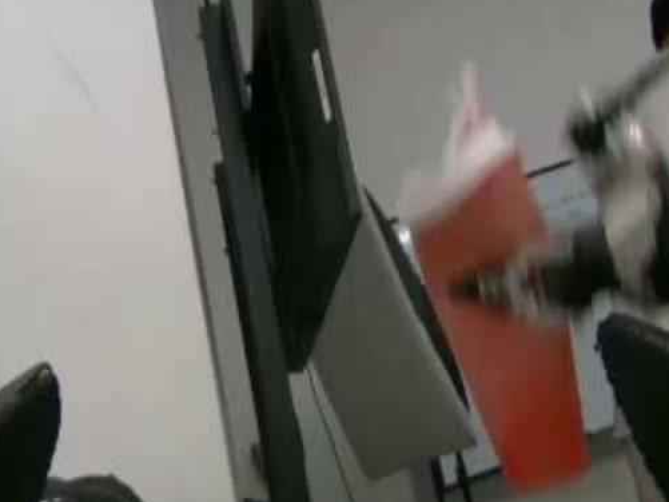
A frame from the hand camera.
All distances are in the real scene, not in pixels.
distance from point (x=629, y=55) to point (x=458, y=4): 34 inches.
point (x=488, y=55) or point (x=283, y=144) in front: Point (x=283, y=144).
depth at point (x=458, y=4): 127 inches.
